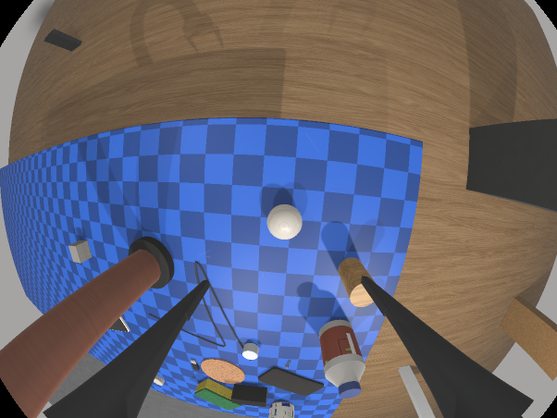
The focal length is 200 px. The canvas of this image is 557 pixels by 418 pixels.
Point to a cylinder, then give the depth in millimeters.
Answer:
(352, 281), 221 millimeters

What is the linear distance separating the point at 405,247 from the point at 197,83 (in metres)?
1.126

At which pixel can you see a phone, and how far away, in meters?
[290,381], 0.331 meters

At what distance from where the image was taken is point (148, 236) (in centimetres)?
28.8

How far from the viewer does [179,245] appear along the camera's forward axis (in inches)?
11.28

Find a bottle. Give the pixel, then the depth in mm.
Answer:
(341, 357), 218 mm

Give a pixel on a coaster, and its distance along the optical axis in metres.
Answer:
(222, 371), 0.341 metres

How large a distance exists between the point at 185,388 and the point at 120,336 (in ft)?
0.782

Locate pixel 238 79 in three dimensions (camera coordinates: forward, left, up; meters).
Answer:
(0.865, 0.204, 0.647)

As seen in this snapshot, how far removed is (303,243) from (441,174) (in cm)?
110.7

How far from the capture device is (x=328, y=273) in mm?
281

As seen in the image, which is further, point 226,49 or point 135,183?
point 226,49

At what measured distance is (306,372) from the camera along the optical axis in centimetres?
33.2

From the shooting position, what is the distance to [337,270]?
0.280 metres

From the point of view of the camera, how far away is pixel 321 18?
2.497 feet

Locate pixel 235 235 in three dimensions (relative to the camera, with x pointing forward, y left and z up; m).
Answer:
(0.278, 0.060, -0.036)

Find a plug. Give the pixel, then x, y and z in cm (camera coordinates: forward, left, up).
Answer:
(194, 364), at (34.0, 19.2, -34.9)

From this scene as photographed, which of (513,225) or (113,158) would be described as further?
(513,225)

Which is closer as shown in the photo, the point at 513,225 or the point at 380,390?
the point at 513,225

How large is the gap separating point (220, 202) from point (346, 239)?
0.590 ft

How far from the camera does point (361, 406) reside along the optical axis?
136.0 centimetres

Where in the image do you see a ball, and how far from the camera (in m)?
(284, 222), 0.226 m

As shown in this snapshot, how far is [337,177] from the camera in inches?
10.01
